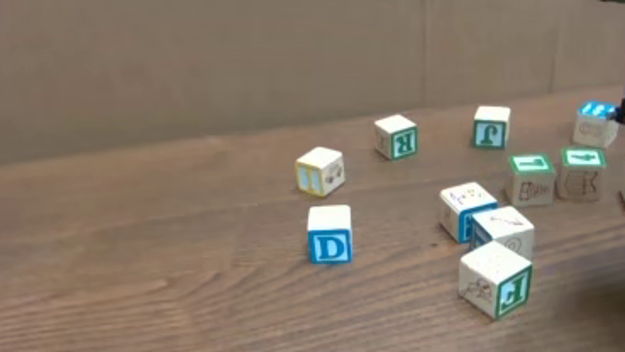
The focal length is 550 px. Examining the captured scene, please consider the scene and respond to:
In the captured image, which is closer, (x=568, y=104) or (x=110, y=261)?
(x=110, y=261)

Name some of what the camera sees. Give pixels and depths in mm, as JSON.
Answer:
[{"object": "plain cardboard wall", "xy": [110, 11], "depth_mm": 578}]

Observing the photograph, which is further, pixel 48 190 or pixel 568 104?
pixel 568 104

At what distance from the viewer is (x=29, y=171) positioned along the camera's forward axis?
597 millimetres

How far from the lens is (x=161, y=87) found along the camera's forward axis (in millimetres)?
619

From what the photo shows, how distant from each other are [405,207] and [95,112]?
1.266ft

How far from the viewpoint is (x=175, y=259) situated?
16.44 inches

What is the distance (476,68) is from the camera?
0.617 m

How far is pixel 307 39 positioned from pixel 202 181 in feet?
0.641

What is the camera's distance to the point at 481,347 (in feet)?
1.006

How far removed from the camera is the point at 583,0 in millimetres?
587

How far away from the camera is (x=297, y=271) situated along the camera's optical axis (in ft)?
1.271

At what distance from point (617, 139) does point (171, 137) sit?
468mm

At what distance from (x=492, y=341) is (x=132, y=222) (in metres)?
0.310

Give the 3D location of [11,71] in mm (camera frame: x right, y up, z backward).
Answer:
(-332, 114, -607)

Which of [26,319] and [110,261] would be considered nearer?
[26,319]

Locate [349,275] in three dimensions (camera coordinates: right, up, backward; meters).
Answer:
(0.026, -0.068, -0.377)

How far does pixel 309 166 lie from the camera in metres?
0.467
